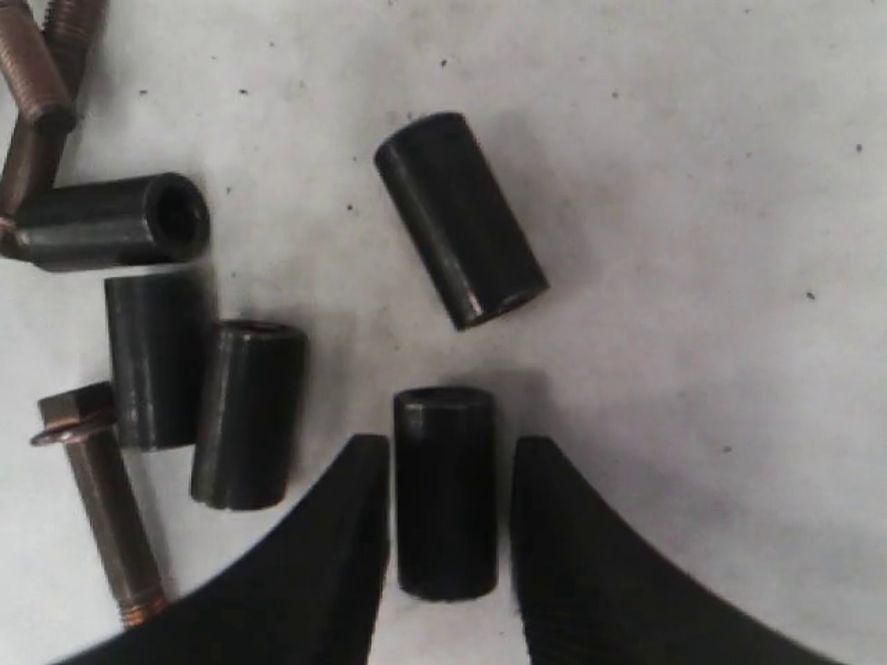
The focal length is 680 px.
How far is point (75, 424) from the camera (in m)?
0.137
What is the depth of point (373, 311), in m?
0.131
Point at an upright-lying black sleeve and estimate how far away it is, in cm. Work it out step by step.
Location: (444, 491)
Edges: (395, 494), (496, 494)
Span in the image = 496 - 395 = 101 px
True span ≈ 1.7 cm
Distance = focal length · true span / span in the image = 680 · 1.7 / 101 = 11.4 cm
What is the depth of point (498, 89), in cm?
12.2
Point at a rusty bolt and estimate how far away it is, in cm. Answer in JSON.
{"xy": [104, 506], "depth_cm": 14.1}
